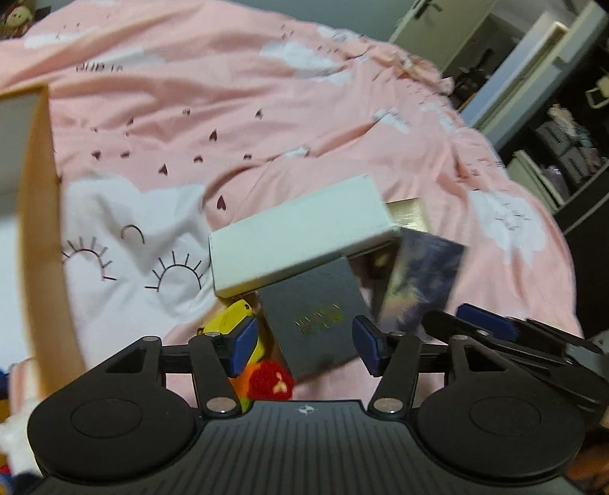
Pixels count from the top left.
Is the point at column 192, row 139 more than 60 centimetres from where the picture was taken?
Nope
